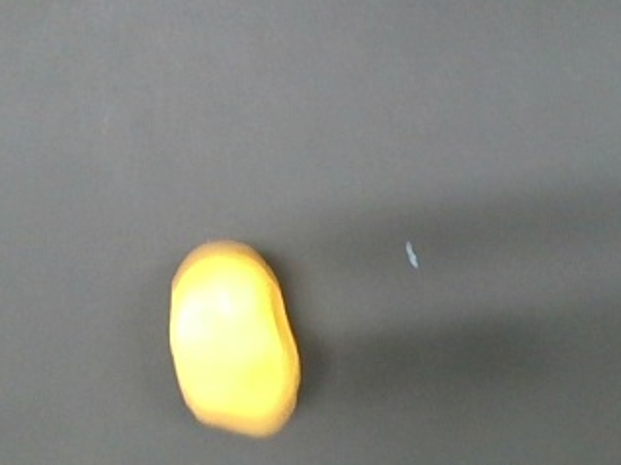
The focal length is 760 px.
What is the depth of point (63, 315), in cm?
40.1
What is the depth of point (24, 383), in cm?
40.8
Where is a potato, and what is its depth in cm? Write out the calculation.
Location: (235, 340)
Edge pixels: (170, 356), (291, 326)
Apparent span = √((291 - 170)² + (356 - 326)²) = 125 px
True span ≈ 6.0 cm
Depth = focal length × true span / apparent span = 760 × 6.0 / 125 = 36.5 cm
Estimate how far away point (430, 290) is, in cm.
39.9
